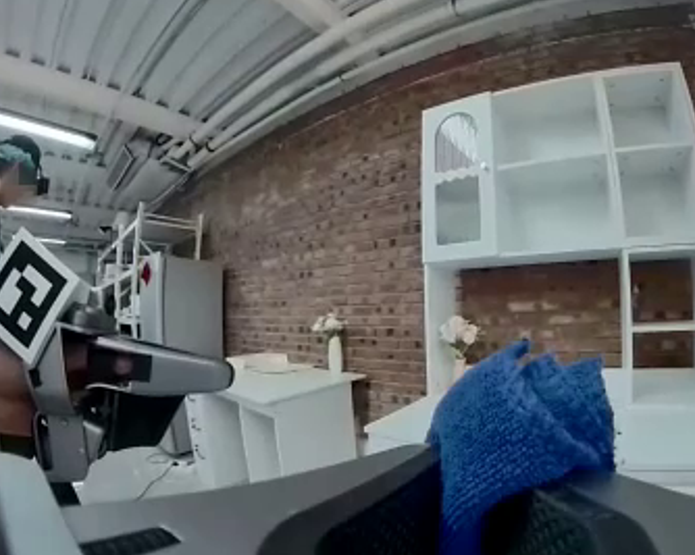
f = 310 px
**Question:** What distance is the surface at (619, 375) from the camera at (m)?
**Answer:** roughly 0.817 m

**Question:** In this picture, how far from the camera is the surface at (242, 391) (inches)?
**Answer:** roughly 59.0 in

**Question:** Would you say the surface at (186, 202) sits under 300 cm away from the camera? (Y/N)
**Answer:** N

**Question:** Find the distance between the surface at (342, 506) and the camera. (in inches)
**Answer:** roughly 2.6 in

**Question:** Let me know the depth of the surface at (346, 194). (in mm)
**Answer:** roughly 2004 mm

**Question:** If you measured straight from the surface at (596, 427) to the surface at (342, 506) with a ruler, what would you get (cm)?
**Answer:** roughly 7.1 cm

